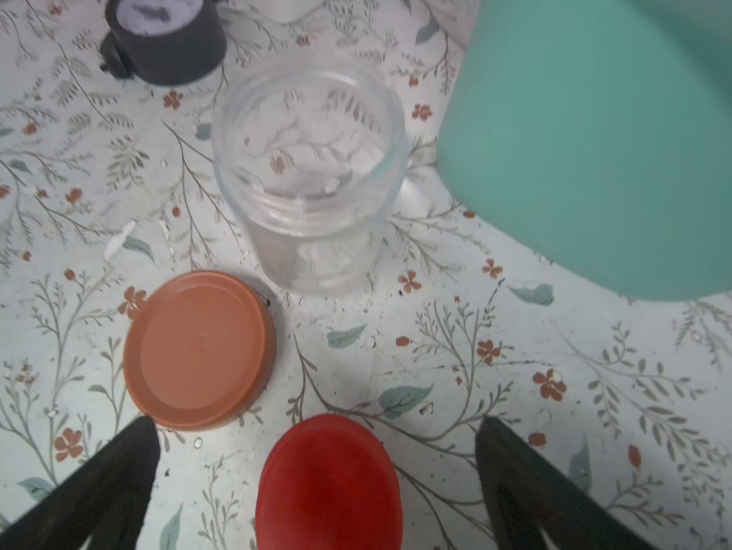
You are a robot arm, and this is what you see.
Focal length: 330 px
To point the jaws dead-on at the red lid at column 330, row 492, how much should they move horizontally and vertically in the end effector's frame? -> To center the red lid at column 330, row 492 on the tool axis, the gripper moves 0.5 centimeters right and 6.4 centimeters down.
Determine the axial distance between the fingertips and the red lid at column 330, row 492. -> The fingertips would come level with the red lid at column 330, row 492 after a forward move of 2.2 centimeters.
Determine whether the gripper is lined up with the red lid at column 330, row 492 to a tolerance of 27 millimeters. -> No.
